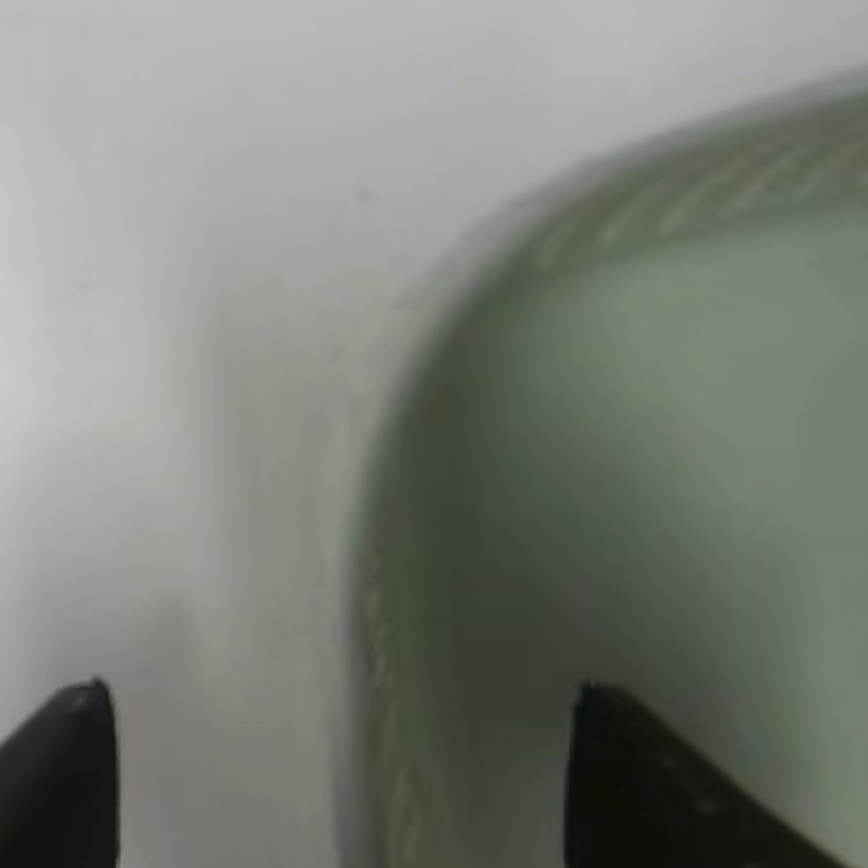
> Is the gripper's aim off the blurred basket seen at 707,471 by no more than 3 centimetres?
no
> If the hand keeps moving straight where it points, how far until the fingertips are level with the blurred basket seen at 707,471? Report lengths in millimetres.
48 millimetres
